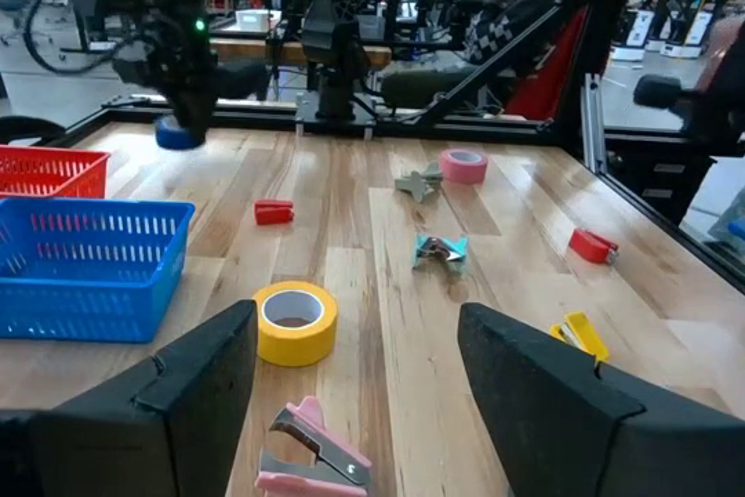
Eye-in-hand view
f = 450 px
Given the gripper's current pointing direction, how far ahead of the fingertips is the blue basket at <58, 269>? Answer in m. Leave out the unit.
0.25
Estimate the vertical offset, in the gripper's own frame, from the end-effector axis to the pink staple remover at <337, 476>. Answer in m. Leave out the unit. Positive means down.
0.12
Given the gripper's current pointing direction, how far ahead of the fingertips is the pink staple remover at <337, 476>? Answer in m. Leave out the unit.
0.07
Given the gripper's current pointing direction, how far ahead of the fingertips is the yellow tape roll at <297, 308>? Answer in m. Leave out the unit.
0.19
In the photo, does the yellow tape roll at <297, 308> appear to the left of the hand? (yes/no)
Yes
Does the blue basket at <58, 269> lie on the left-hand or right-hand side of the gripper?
left
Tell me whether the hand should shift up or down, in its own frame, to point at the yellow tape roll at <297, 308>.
down
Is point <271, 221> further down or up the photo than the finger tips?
Up
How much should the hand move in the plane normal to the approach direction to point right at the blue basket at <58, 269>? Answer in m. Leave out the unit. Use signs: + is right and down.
-0.23, 0.08
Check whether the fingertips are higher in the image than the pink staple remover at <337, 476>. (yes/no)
Yes
